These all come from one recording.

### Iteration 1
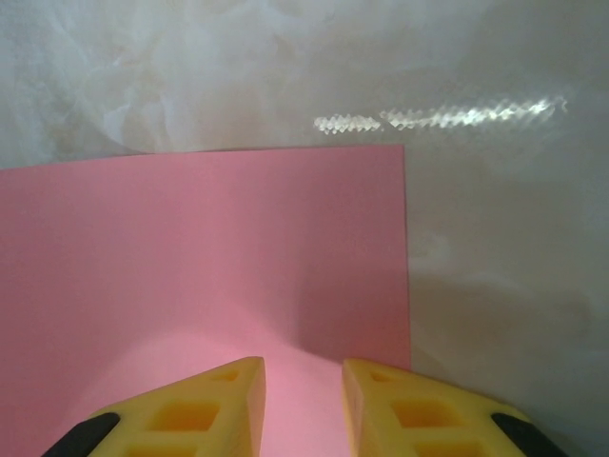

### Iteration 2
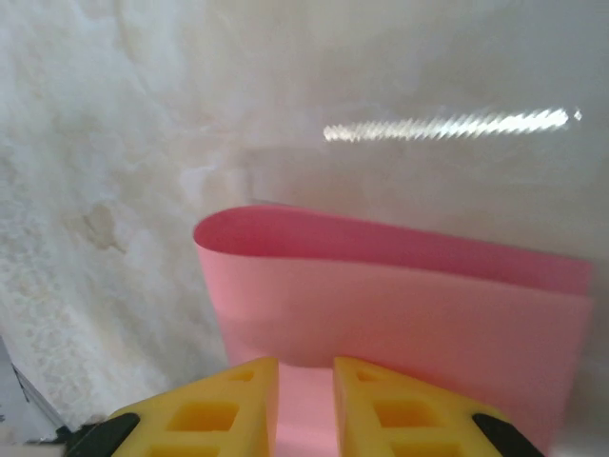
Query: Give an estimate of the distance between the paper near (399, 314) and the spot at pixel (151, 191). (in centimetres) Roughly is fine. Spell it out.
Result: eleven centimetres
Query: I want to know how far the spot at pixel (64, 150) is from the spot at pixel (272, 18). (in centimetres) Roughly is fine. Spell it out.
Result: sixteen centimetres
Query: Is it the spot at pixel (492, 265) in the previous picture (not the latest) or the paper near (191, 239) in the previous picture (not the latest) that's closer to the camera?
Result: the spot at pixel (492, 265) in the previous picture (not the latest)
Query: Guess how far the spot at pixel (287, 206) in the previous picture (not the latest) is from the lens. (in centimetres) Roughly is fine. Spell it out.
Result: eight centimetres
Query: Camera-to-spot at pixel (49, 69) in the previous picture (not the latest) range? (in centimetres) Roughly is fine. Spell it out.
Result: fourteen centimetres
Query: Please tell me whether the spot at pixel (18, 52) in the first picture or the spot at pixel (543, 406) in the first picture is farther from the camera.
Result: the spot at pixel (18, 52) in the first picture
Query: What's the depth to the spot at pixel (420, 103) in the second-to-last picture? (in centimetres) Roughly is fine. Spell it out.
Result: six centimetres
